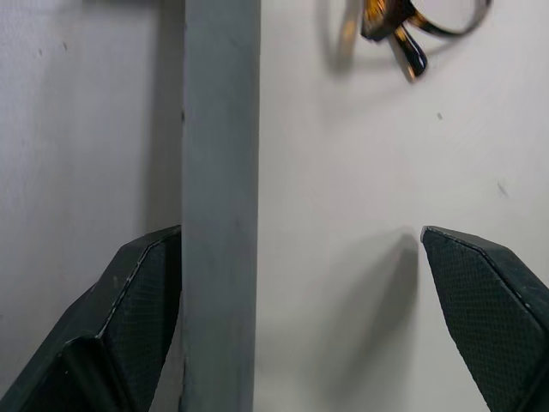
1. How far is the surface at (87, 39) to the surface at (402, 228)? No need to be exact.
Approx. 12 cm.
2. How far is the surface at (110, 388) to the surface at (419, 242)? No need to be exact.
Approx. 9 cm.
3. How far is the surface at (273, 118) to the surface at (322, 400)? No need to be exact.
Approx. 9 cm.
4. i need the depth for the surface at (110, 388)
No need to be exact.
Approx. 6 cm.
